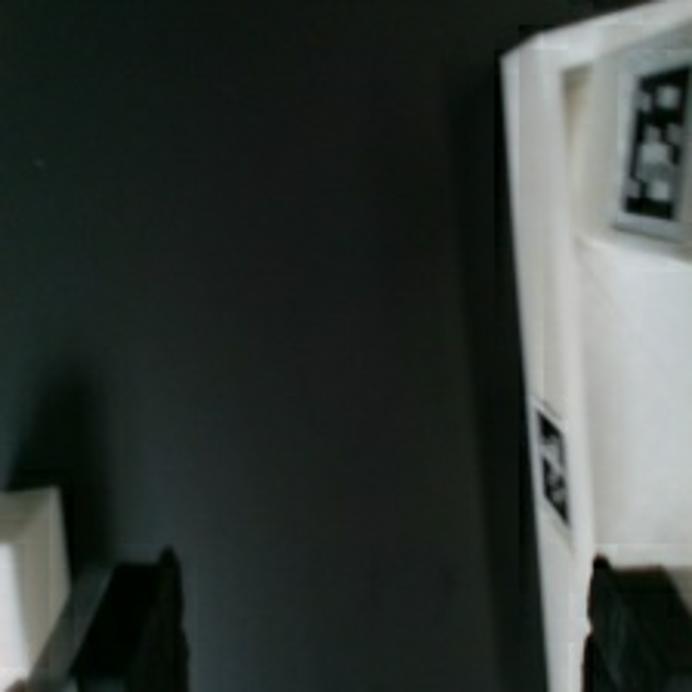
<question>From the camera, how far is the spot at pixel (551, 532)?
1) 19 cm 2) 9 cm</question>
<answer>1</answer>
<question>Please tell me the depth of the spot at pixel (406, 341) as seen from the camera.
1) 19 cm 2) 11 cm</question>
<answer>1</answer>
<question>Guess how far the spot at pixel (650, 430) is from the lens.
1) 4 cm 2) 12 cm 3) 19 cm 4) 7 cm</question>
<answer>3</answer>
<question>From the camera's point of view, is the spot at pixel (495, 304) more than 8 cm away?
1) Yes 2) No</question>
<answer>1</answer>
